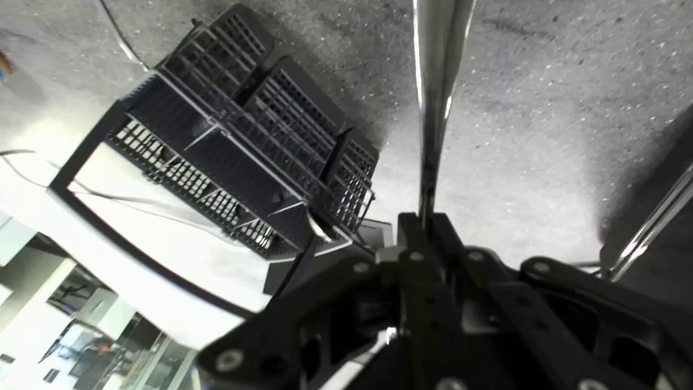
### Depth to the gray basket at pixel (222, 163), please.
0.376 m

### How much distance separates the camera from the surface at (63, 343)?
3.837 m

### Is the surface at (450, 301) at a shallower depth than the surface at (244, 199)?
Yes

### Estimate the true distance between the surface at (607, 133) and the surface at (91, 372).
4.833 m

### How much distance separates the camera from the surface at (412, 102)?
0.386 m

### How far off is the surface at (91, 372) from whoever took this picture?
3.898 m

